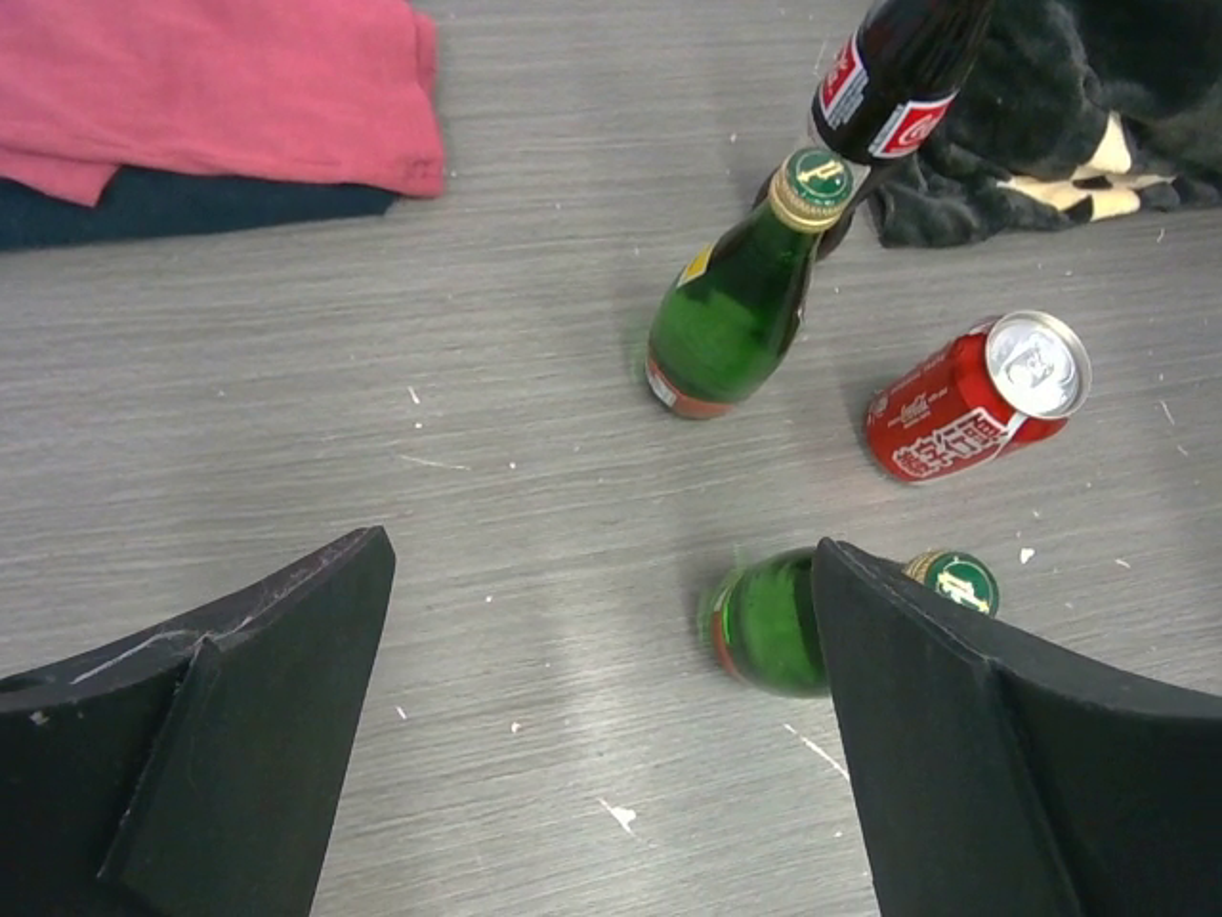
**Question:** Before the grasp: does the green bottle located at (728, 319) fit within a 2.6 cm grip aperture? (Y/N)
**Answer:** N

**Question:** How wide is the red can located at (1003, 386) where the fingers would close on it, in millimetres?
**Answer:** Around 59 mm, I'd say.

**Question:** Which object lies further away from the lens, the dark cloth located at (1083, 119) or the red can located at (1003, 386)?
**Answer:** My answer is the dark cloth.

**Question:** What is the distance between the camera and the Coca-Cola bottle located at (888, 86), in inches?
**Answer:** Somewhere near 13.2 in.

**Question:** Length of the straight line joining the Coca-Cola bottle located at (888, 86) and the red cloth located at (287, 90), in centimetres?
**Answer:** It comes to 31.2 cm.

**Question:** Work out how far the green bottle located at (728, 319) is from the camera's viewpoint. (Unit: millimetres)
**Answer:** Depth: 335 mm.

